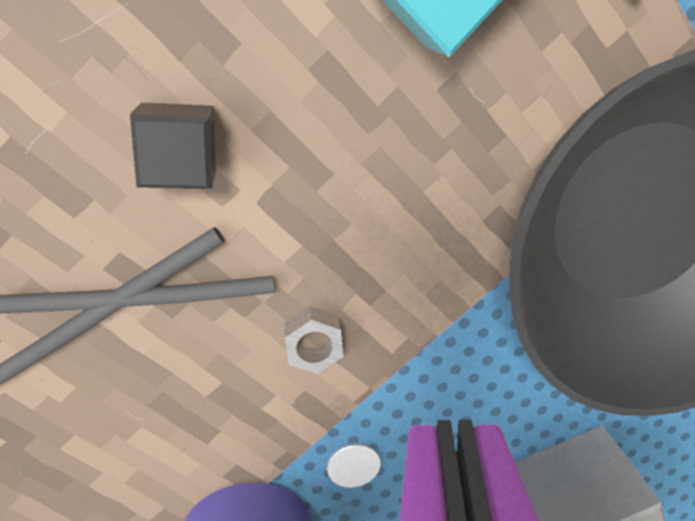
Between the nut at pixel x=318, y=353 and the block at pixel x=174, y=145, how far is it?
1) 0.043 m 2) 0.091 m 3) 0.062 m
2)

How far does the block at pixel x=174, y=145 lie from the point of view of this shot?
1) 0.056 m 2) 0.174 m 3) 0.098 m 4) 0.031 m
2)

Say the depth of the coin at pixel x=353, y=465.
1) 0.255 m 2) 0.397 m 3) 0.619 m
1)

